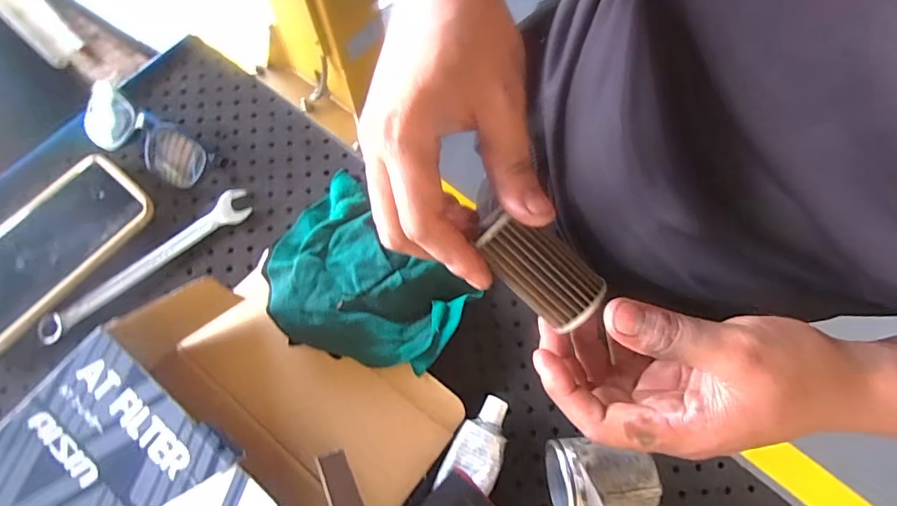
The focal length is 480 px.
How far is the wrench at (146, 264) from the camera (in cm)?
37.0
